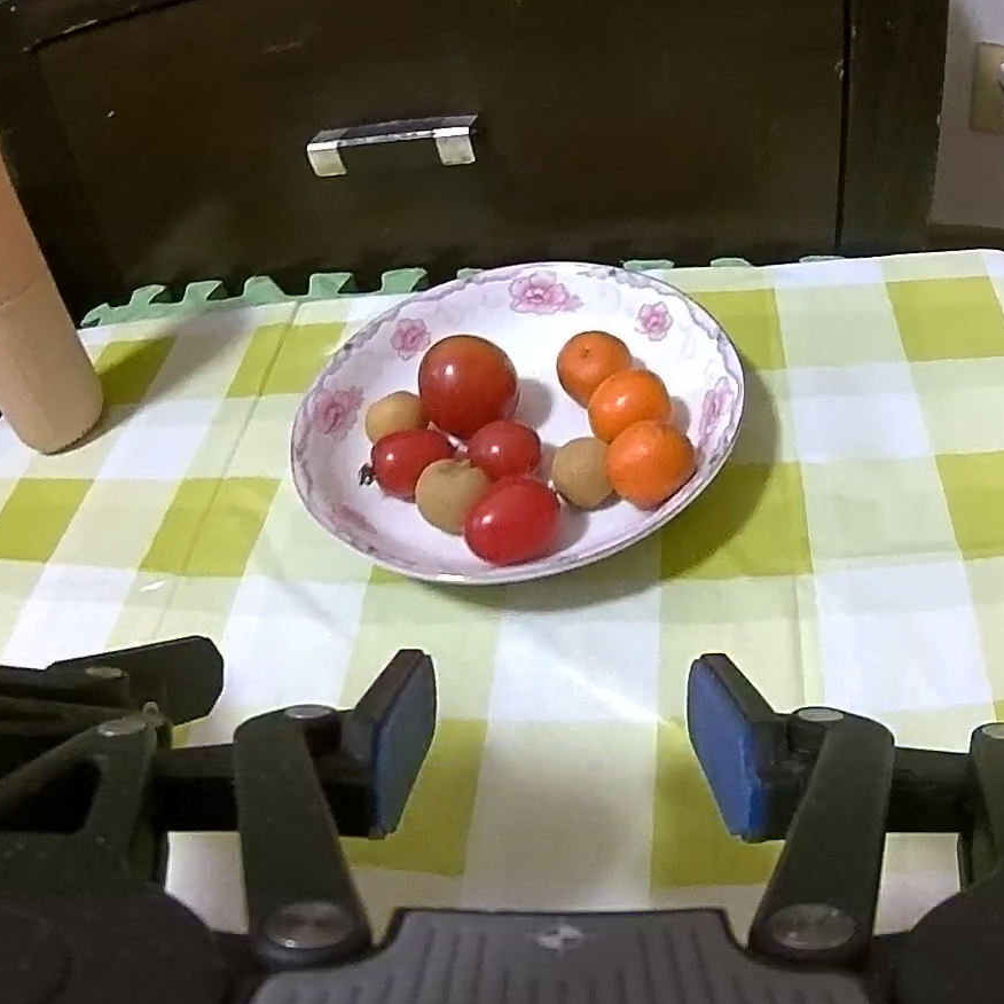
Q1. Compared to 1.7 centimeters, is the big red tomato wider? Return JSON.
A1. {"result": true}

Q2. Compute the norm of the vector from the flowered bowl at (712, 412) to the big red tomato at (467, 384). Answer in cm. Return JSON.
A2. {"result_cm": 9.9}

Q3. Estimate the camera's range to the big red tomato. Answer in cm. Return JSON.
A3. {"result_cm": 34.2}

